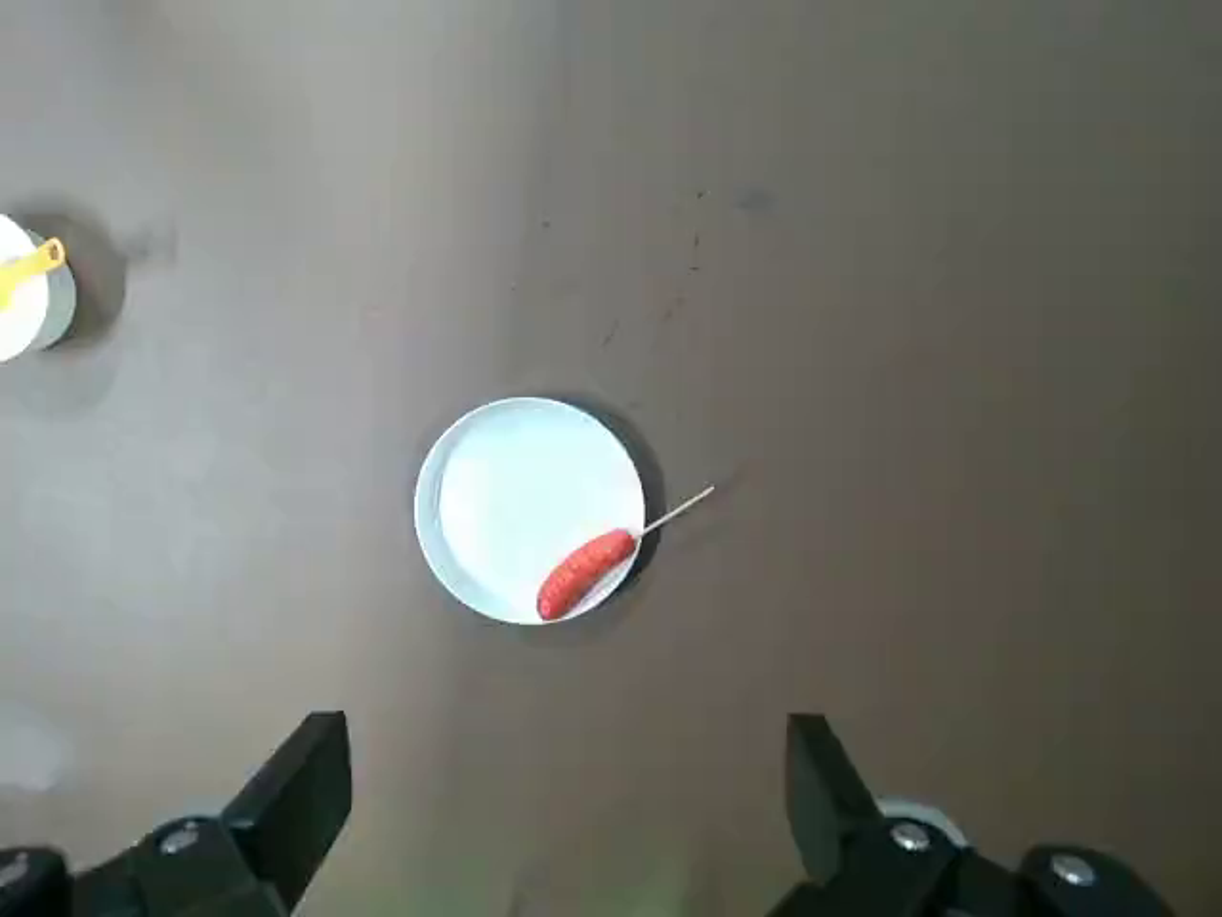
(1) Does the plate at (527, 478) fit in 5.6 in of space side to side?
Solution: no
